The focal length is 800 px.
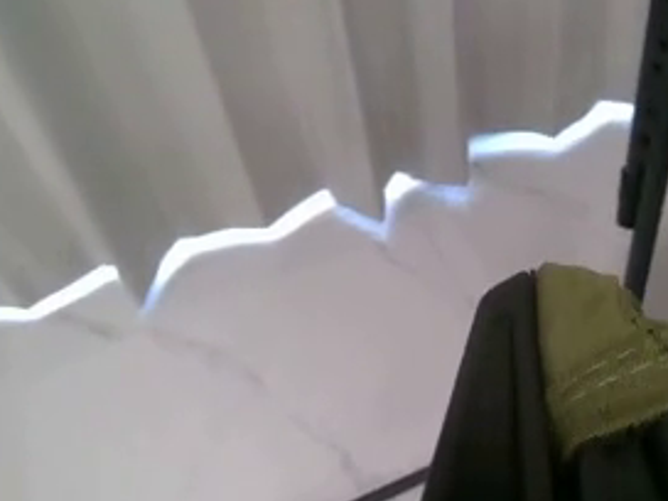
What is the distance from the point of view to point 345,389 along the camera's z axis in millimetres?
1220

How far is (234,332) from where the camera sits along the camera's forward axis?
1335mm

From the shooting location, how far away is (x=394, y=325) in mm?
1293

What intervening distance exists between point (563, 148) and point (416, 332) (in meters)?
0.525

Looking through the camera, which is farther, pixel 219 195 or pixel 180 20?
pixel 219 195

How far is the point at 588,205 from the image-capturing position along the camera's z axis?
1415 mm

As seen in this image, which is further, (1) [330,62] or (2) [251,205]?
(2) [251,205]

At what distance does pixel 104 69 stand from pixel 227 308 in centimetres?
41.2

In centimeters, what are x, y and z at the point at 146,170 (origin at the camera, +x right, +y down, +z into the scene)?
(-28.6, -12.2, 133.4)

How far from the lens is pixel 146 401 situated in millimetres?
1269

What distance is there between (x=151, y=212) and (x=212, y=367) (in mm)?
280

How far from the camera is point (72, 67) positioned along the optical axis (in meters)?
1.184

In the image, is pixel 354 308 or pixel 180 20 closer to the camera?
pixel 180 20

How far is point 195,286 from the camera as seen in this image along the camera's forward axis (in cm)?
142.4

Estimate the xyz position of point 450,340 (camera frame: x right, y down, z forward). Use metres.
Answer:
(0.188, 0.142, 1.248)

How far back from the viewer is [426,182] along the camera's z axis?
4.890 feet

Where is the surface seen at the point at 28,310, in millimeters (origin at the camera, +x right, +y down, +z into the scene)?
(-502, 105, 1431)

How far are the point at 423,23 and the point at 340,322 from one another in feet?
1.610

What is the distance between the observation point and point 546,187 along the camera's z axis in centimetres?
146.8

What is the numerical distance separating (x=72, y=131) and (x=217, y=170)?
23.5 centimetres

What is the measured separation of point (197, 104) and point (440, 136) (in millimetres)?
408
